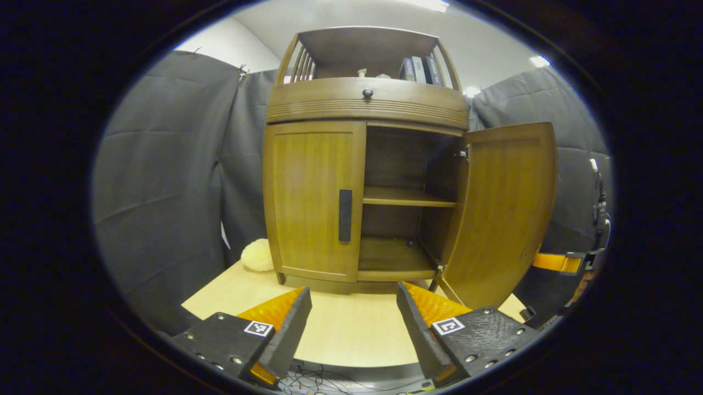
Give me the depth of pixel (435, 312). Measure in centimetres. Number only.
7.2
